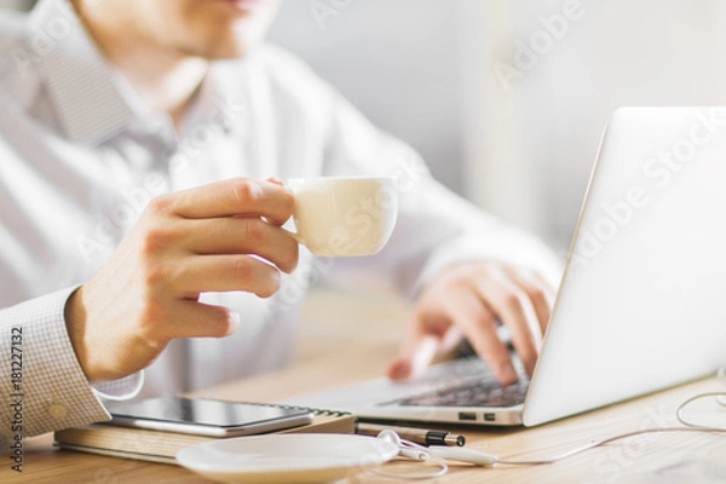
- the laptop keyboard distance from lens: 93 centimetres
- farthest of the shirt cuff at <496, 252> and the white smartphone: the shirt cuff
- the spot at <229, 136> distance from lens: 141 centimetres
- the notebook at <174, 439> depth from viewpoint: 81 centimetres
- the spot at <202, 323> compared to the spot at <29, 59>, nearer: the spot at <202, 323>
- depth to the spot at <15, 207>: 122 centimetres
- the white smartphone at <207, 416> → the shirt cuff at <496, 252> length: 44 centimetres
